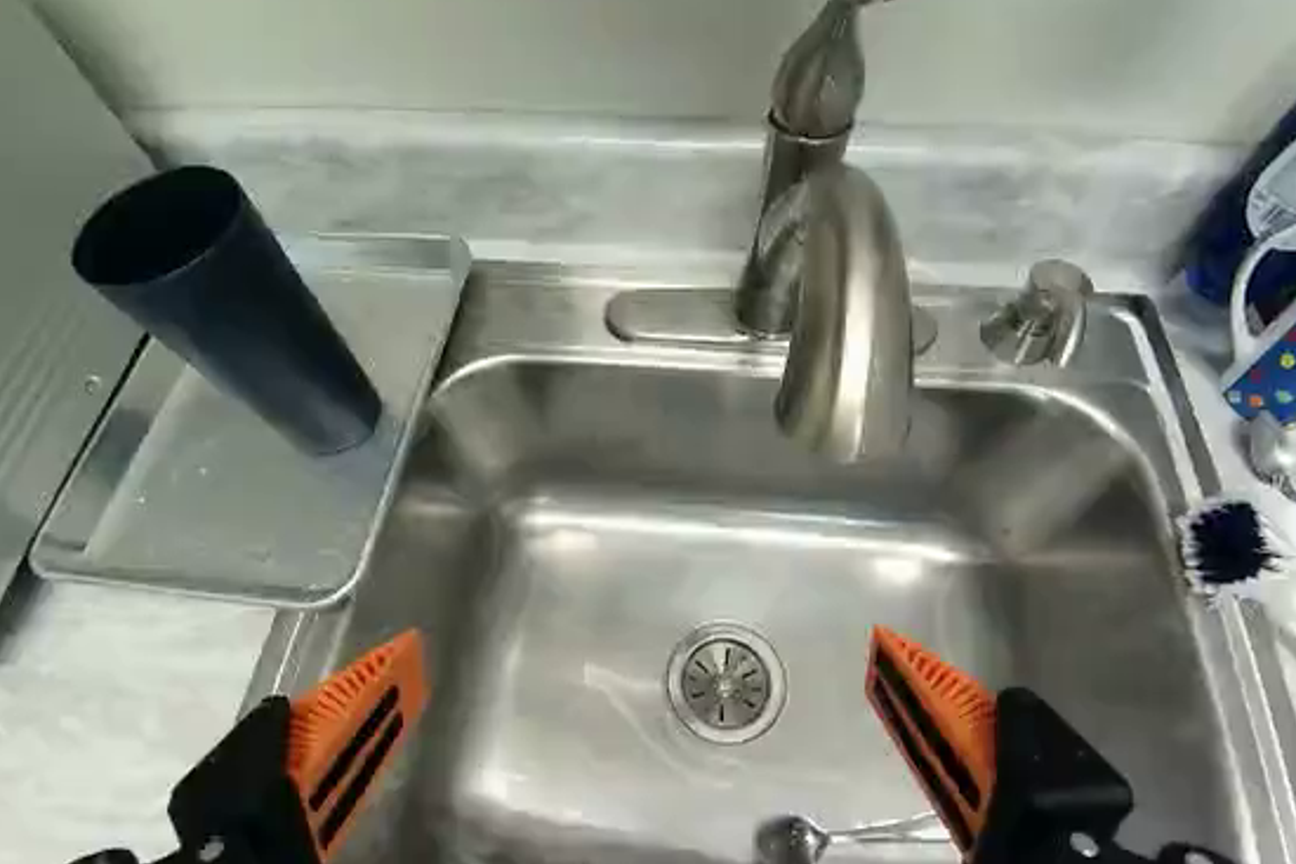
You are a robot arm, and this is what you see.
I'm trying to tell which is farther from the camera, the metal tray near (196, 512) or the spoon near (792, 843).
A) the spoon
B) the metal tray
A
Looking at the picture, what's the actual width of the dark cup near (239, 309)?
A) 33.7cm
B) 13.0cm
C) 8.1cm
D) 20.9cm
C
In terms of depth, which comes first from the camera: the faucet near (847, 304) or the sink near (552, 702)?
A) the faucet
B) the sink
A
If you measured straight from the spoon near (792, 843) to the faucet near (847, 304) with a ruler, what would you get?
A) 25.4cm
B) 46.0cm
B
